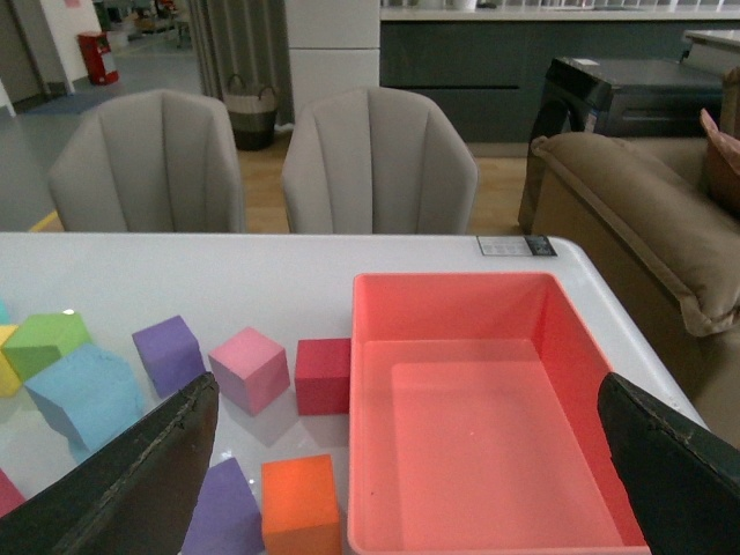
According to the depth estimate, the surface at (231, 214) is 1241 mm from the camera.
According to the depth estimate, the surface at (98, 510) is 63 mm from the camera.
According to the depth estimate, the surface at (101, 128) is 1209 mm from the camera.
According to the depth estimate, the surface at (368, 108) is 1112 mm from the camera.
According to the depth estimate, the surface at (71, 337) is 544 mm from the camera.
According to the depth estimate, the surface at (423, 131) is 1116 mm from the camera.
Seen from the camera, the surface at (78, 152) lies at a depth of 1166 mm.
